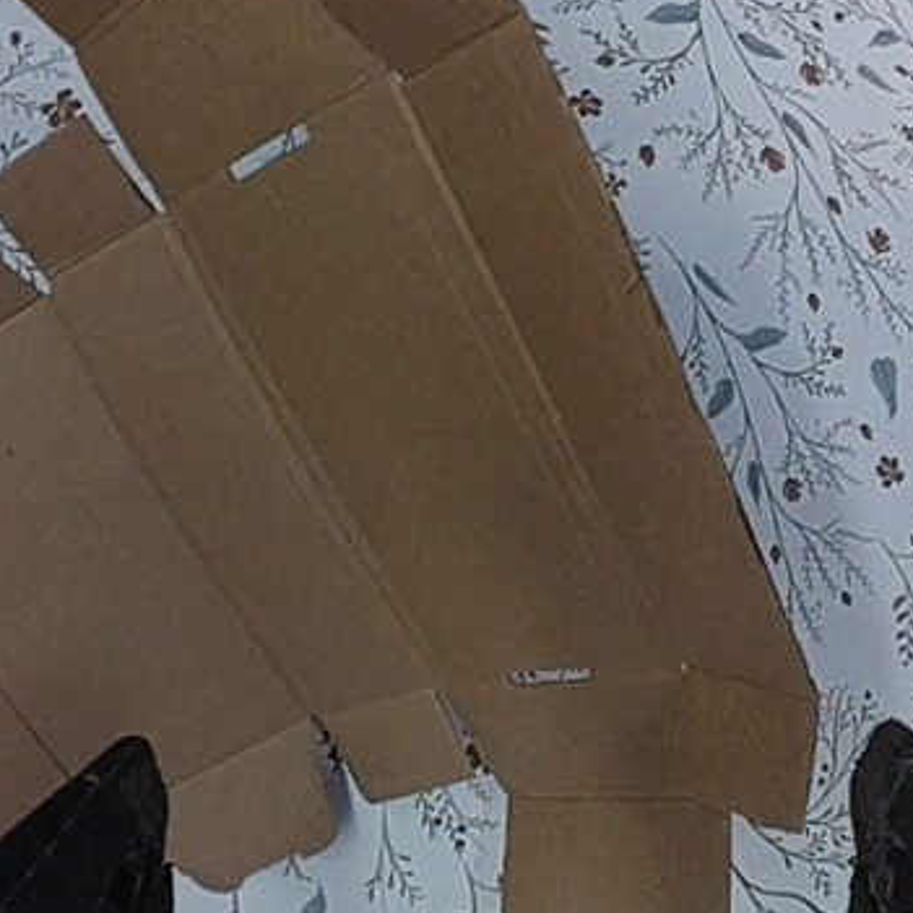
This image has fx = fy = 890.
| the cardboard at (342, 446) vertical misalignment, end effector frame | Down: 0.049 metres. |
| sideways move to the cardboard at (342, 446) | Left: 0.045 metres. |
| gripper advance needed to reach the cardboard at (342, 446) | 0.153 metres. |
